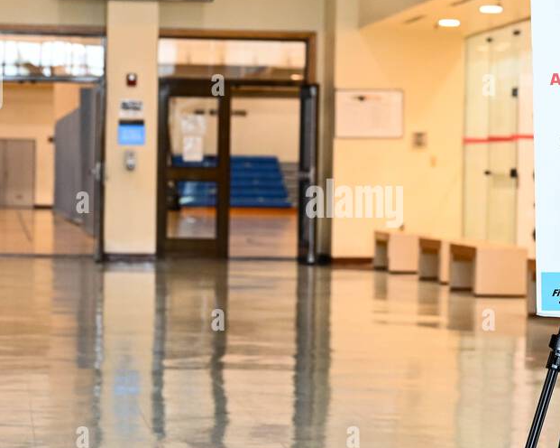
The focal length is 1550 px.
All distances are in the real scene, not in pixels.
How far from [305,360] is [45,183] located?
30641mm

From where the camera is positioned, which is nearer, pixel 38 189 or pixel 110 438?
pixel 110 438

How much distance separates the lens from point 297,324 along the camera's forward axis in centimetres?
1081

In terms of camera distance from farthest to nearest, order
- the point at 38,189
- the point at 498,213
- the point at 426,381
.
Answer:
the point at 38,189, the point at 498,213, the point at 426,381

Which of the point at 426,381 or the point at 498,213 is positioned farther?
the point at 498,213

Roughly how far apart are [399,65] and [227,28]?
2.22 meters

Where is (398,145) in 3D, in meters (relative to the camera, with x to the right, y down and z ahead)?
(1.37, -0.90, 17.91)

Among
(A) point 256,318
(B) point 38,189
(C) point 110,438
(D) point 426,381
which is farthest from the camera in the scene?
(B) point 38,189

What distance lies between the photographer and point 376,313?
1188 centimetres

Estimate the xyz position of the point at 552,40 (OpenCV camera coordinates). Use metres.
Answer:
(0.63, -0.42, 3.56)

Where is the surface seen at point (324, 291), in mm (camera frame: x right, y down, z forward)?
(403, 613, 14138)

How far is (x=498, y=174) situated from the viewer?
1642 cm

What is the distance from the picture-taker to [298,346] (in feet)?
30.9

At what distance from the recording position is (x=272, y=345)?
946 centimetres

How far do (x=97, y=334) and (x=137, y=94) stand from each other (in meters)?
8.66

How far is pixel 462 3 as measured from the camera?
587 inches

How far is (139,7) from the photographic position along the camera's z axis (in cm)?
1836

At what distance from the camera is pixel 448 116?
17993 mm

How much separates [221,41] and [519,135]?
467 cm

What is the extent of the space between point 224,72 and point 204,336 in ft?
30.2

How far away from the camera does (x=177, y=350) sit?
9.13 metres

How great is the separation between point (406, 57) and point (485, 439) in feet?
40.0

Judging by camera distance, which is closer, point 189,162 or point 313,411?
point 313,411
